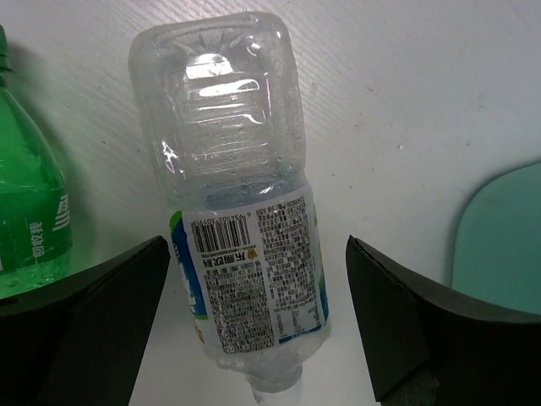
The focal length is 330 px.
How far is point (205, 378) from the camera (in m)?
0.23
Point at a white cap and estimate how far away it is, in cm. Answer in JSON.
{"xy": [296, 393], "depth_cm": 24.4}
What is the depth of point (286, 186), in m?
0.13
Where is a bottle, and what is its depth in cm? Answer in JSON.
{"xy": [215, 80], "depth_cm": 17.0}
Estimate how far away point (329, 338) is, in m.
0.23
